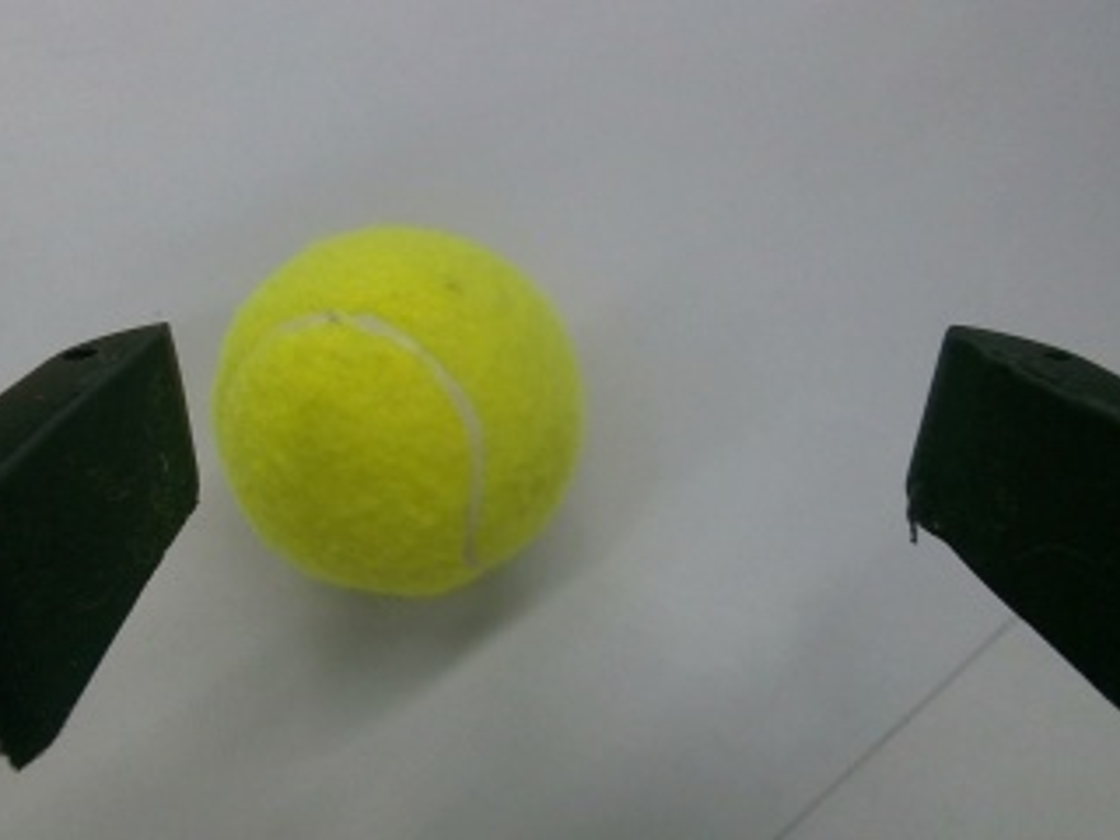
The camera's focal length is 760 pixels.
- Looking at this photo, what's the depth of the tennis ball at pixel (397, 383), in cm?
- approx. 10.9 cm
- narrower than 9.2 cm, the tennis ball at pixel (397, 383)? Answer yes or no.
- yes
